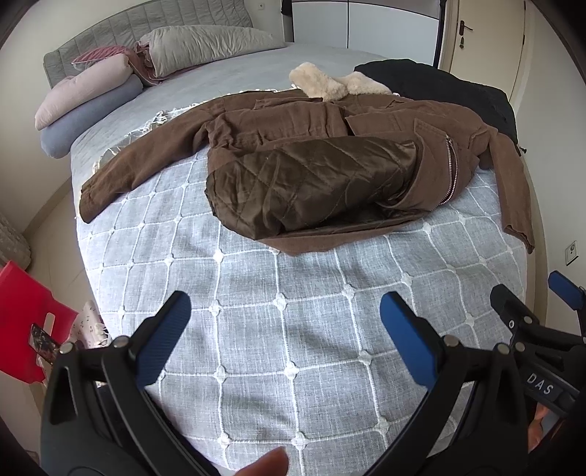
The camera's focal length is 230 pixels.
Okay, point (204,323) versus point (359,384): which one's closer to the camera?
Point (359,384)
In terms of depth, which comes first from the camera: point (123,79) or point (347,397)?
Point (347,397)
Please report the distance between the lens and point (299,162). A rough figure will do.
8 in
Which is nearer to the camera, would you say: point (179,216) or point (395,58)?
Point (179,216)
